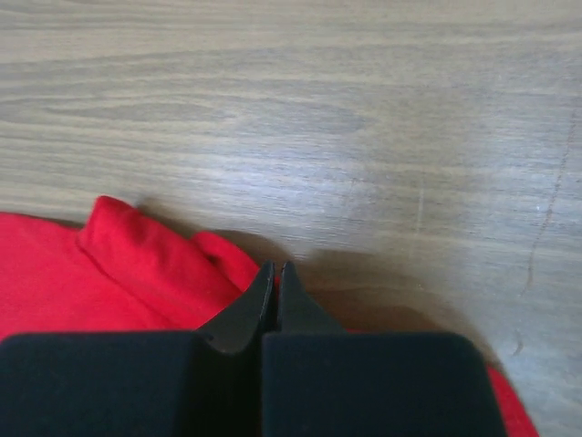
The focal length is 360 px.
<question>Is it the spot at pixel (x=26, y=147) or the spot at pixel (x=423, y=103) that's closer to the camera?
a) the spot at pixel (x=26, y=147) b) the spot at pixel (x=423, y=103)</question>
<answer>b) the spot at pixel (x=423, y=103)</answer>
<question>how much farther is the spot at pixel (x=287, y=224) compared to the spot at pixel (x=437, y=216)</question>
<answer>2.4 centimeters</answer>
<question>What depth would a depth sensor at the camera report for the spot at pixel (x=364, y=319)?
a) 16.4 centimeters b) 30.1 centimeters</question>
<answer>a) 16.4 centimeters</answer>
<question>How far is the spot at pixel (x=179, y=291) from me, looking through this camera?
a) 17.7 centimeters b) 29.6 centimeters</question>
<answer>a) 17.7 centimeters</answer>
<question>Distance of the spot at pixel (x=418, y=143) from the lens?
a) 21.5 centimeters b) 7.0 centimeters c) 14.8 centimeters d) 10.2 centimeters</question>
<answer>c) 14.8 centimeters</answer>
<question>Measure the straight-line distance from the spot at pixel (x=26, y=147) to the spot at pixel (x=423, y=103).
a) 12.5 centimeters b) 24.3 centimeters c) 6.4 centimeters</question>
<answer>b) 24.3 centimeters</answer>
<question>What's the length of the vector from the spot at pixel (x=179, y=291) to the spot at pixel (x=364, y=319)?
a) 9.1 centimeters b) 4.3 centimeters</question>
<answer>a) 9.1 centimeters</answer>
